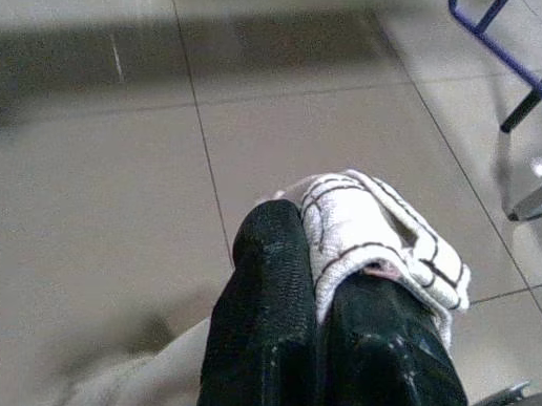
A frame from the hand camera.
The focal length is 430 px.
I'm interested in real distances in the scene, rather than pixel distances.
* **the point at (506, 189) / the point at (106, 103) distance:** 88 cm.
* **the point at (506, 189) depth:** 93 cm.
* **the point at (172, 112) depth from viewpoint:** 91 cm.
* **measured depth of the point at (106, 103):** 89 cm.
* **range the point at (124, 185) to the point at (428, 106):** 71 cm.
